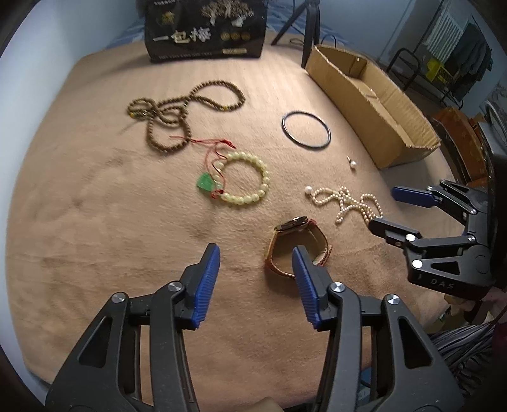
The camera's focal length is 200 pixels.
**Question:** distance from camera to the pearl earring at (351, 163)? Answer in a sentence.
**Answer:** I'd estimate 9.1 inches.

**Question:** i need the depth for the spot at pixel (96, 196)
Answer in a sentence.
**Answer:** That's 6.7 inches.

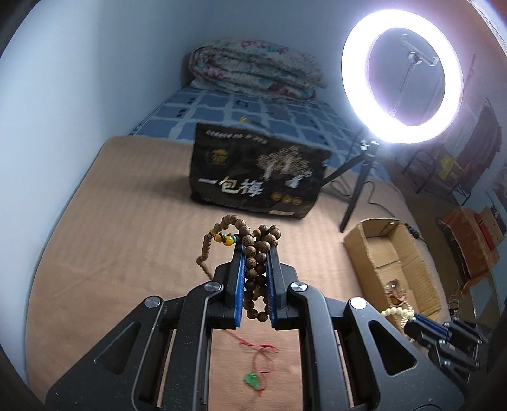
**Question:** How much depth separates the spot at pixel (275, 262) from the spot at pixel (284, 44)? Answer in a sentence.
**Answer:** The spot at pixel (284, 44) sits 37.4 inches further back.

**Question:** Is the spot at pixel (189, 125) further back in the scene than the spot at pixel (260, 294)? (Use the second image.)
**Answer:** yes

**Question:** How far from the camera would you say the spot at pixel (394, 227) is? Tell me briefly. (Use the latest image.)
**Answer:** Roughly 15.4 inches.

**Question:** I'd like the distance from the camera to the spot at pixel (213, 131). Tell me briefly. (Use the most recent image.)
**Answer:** Maybe 11.5 inches.

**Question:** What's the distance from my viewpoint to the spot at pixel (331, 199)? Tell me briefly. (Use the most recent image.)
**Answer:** Estimated at 18.6 inches.

